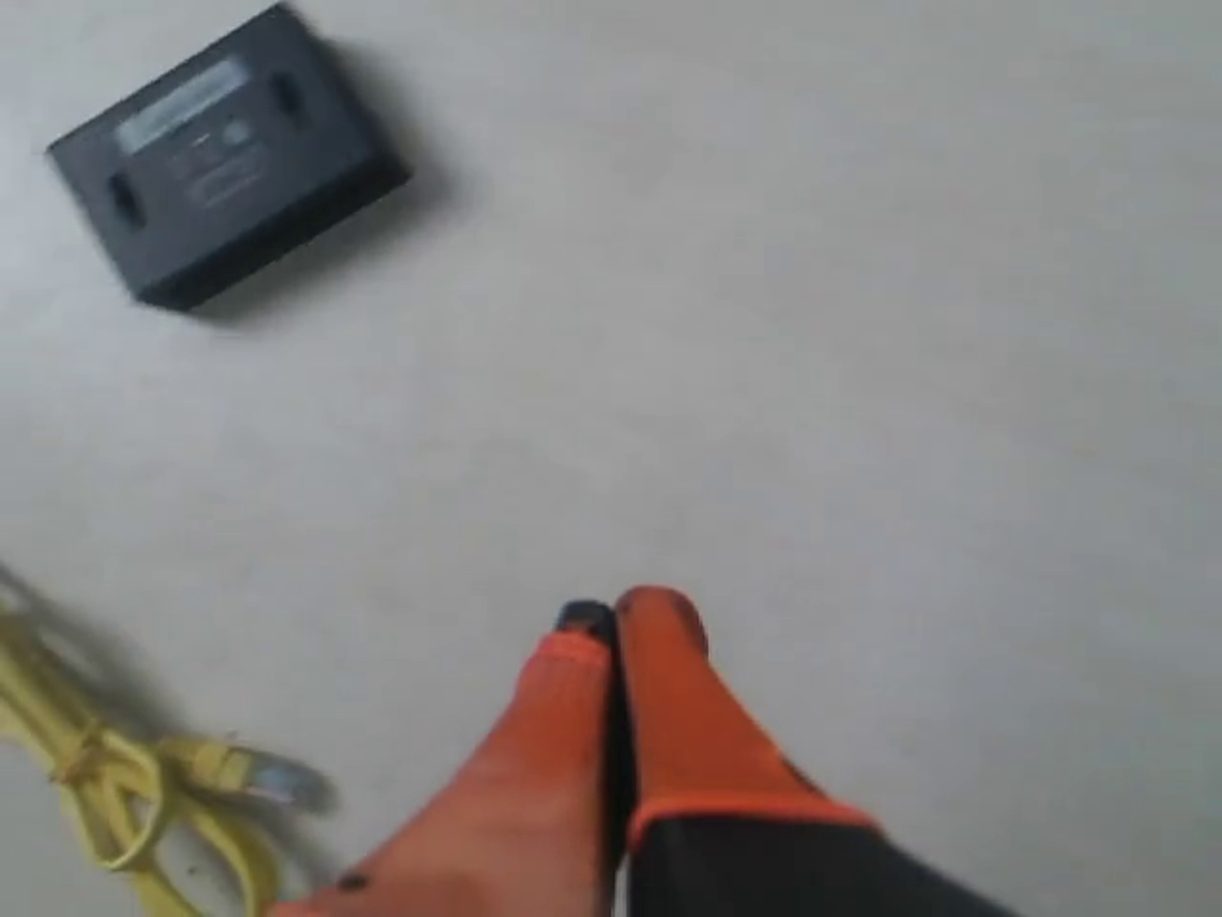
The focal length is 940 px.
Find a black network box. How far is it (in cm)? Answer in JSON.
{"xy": [226, 155], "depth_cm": 25.7}
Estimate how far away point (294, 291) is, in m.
0.278
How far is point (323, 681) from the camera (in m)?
0.270
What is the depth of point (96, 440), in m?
0.279
